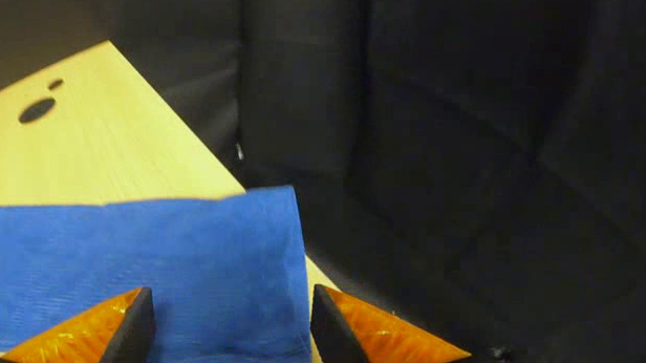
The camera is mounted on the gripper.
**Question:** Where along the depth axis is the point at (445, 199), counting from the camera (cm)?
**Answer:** around 58 cm

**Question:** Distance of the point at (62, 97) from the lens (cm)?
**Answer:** around 30 cm

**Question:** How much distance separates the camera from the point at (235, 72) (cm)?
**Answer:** around 68 cm

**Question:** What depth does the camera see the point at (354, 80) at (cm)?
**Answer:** around 58 cm

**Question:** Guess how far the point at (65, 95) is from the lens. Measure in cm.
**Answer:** around 30 cm

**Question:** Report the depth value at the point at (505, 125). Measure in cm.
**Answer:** around 43 cm

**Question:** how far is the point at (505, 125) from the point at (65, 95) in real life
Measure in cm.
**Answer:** around 59 cm

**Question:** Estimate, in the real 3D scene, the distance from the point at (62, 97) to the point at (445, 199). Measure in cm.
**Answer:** around 62 cm

